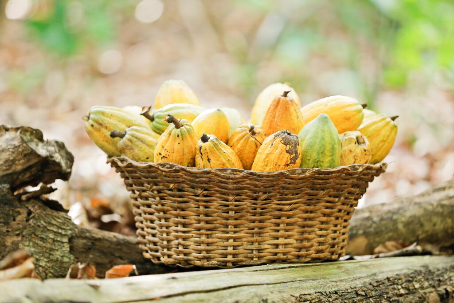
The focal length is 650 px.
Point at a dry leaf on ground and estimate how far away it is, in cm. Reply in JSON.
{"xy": [121, 271], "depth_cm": 133.2}
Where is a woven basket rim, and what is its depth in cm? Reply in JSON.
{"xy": [241, 171], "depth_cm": 116.6}
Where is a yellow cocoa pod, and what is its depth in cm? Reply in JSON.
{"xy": [108, 123], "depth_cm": 131.1}
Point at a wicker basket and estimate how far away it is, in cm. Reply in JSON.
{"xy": [242, 211], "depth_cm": 121.3}
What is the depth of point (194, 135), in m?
1.240
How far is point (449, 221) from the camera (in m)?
1.555
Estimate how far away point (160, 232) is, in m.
1.264
